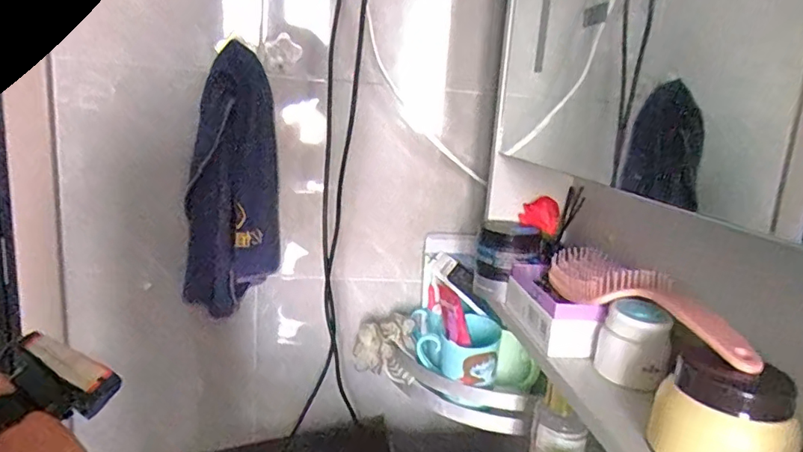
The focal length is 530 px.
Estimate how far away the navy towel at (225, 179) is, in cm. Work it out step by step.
Edge pixels: (234, 38), (228, 315)
Actual span ≈ 38.7 cm
Span in pixels = √((234 − 228)² + (315 − 38)²) = 277 px
Depth = focal length × actual span / span in pixels = 530 × 38.7 / 277 = 74.0 cm
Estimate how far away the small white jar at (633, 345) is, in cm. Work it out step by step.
Edge pixels: (645, 300), (625, 388)
Actual span ≈ 7.5 cm
Span in pixels = √((645 − 625)² + (388 − 300)²) = 90 px
Depth = focal length × actual span / span in pixels = 530 × 7.5 / 90 = 44.2 cm
